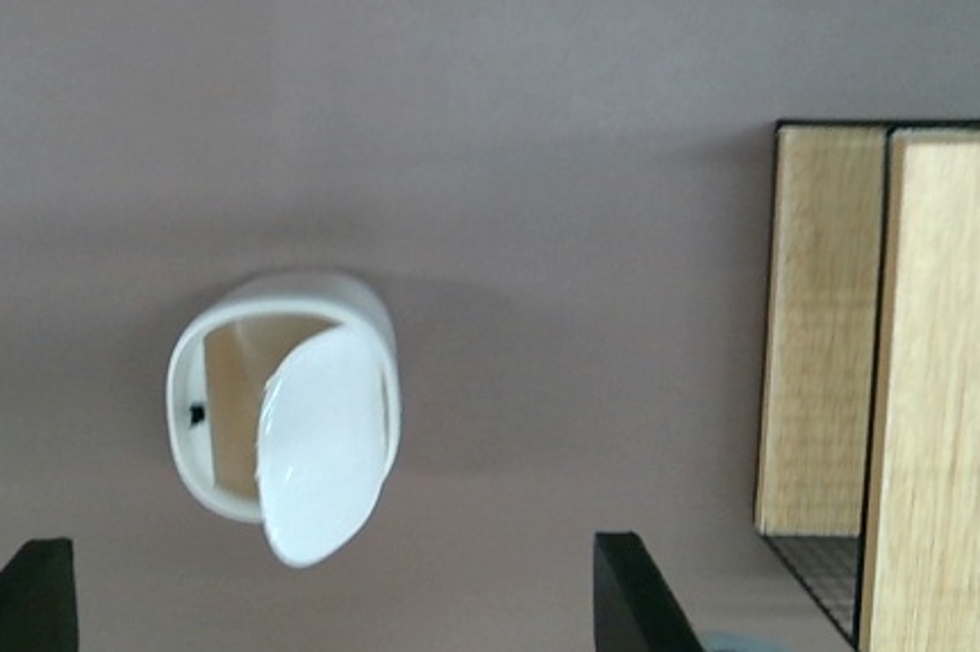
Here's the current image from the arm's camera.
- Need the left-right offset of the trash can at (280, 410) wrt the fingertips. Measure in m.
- For the fingers to line up with the trash can at (280, 410), the hand should shift 0.058 m to the left.
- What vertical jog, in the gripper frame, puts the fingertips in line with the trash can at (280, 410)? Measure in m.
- The TCP, moving up or down in the end effector's frame to center on the trash can at (280, 410), needs to go 0.091 m down.
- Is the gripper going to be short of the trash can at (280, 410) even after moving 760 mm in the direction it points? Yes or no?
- no
